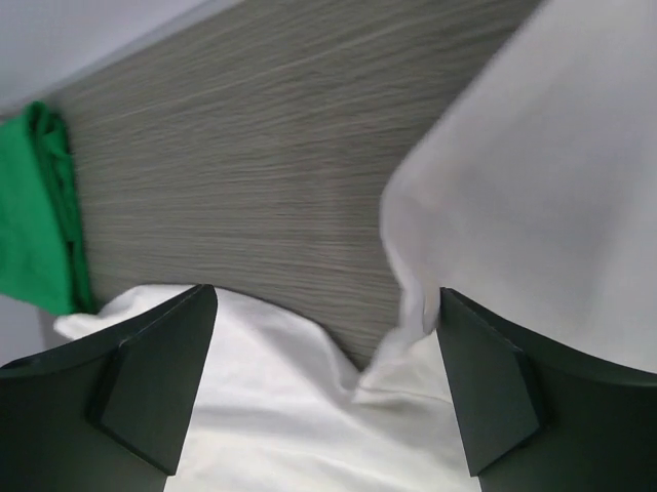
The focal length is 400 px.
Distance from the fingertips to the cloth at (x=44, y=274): 44.4 cm.
